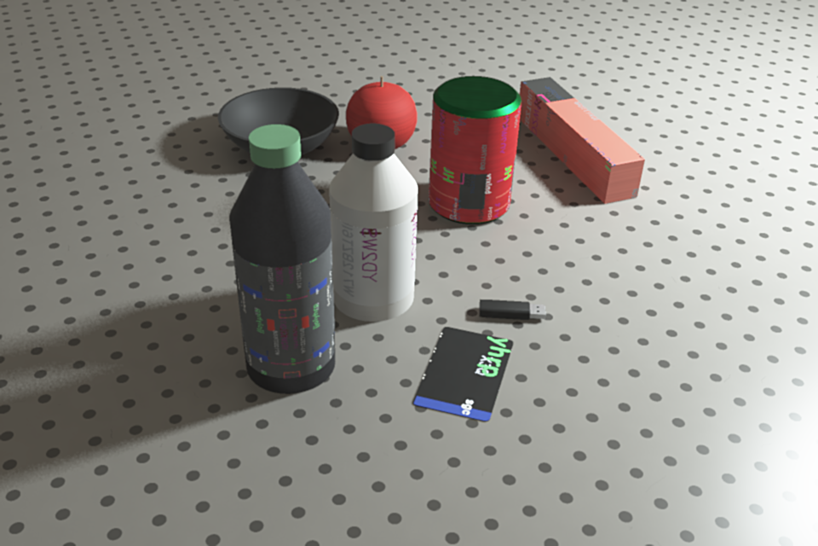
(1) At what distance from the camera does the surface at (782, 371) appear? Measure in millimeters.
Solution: It's roughly 656 mm from the lens.
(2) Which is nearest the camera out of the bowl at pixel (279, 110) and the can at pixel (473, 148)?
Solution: The can is nearer.
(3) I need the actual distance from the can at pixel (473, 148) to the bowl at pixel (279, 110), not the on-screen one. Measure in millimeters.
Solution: Around 265 mm.
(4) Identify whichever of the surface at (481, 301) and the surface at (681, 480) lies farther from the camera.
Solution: The surface at (481, 301), I'd say.
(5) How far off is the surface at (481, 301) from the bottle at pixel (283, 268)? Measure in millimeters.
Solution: 192 mm
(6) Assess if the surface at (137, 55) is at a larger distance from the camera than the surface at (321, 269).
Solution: yes
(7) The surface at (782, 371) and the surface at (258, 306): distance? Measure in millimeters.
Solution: They're about 377 mm apart.
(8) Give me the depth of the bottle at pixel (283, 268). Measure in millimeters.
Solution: 561 mm from the camera.
